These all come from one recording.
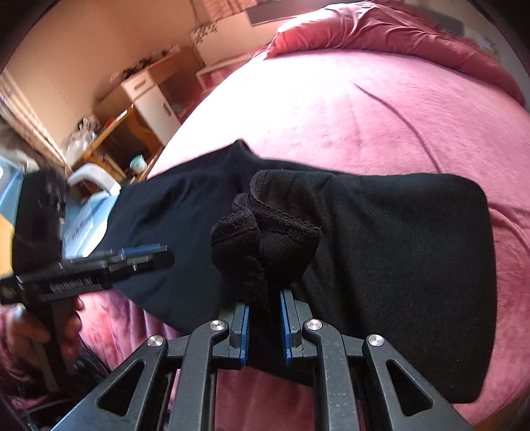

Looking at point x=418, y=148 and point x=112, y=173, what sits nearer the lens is point x=418, y=148.
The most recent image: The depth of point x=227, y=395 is 14 cm.
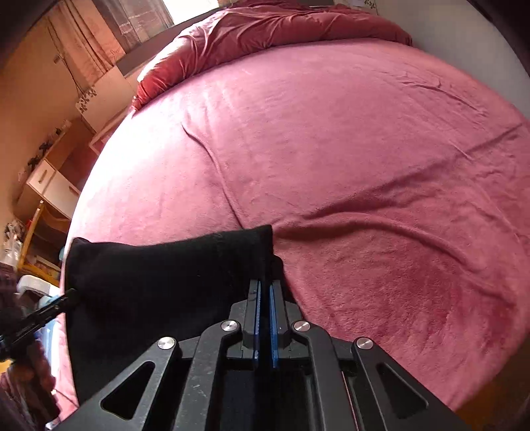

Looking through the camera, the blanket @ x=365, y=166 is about 21 cm away.
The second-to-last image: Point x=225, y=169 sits 28 cm from the camera.
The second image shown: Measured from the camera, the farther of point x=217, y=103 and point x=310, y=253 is point x=217, y=103.
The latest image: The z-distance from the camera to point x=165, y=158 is 33 cm.
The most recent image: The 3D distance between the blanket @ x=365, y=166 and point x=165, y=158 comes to 33 cm.
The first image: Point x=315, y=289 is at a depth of 16 cm.
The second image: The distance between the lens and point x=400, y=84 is 28 cm.
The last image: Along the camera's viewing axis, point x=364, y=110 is 26 cm out.
